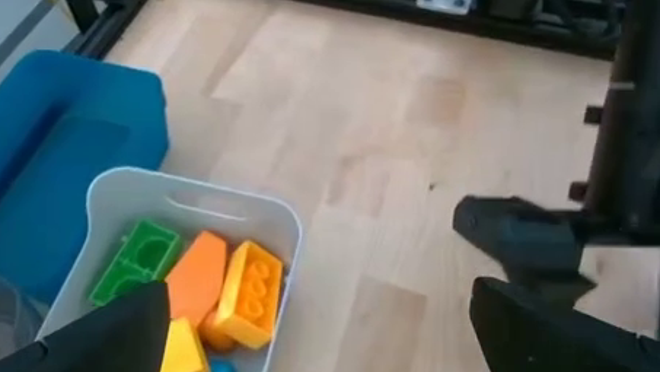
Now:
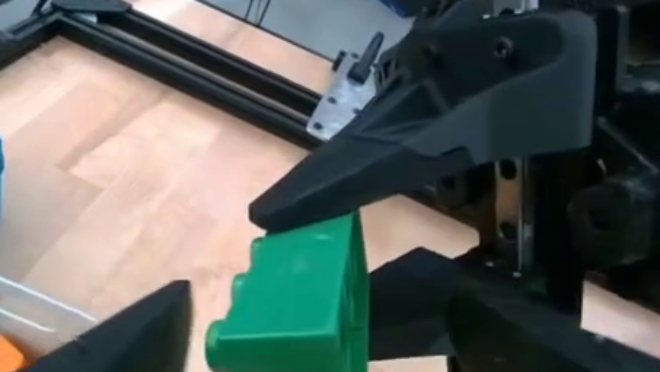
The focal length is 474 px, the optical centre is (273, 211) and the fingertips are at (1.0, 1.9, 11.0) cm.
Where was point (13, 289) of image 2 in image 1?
[214, 191]
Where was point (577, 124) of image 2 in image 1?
out of view
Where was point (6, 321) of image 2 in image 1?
[208, 219]
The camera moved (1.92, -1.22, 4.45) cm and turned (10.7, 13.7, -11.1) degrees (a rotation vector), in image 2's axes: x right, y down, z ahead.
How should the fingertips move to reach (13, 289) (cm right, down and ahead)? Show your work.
In image 1: (214, 191)
Lens distortion: small
With the camera's turn undone = (214, 191) rotated by (-10.7, -13.7, 11.1) degrees = (89, 258)
Parallax in x = 89 - 13 = 76 px
Pixels from centre = 89 - 273 = -184 px
Depth = (focal length · move right - pixels from centre · move ahead) / parallax = (474 · 1.92 - (-184) · 4.45) / 76 = (910.08 - (-818.8)) / 76 = 1728.88 / 76 = 22.7 cm
Right of the camera = (x - centre x) · depth / focal length = (13 - 273) · 22.7 / 474 = -12.5 cm
Down from the camera = (y - centre y) · depth / focal length = (289 - 211) · 22.7 / 474 = 3.7 cm
Offset = (right, down, depth) - fingertips = (-12.5, 3.7, 22.7) - (1.0, 1.9, 11.0) = (-13.5, 1.8, 11.7) cm
Is that point where the fingertips would close? no
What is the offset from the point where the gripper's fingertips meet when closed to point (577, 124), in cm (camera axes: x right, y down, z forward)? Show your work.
In image 1: out of view, so can't triangulate
Estimated depth ≈ 10.4 cm
Right of the camera = (x - centre x) · depth / focal length = (577 - 273) · 10.4 / 474 = 6.7 cm
Down from the camera = (y - centre y) · depth / focal length = (124 - 211) · 10.4 / 474 = -1.9 cm
Offset = (right, down, depth) - fingertips = (6.7, -1.9, 10.4) - (1.0, 1.9, 11.0) = (5.7, -3.8, -0.6) cm
Is that point where the fingertips would close? no
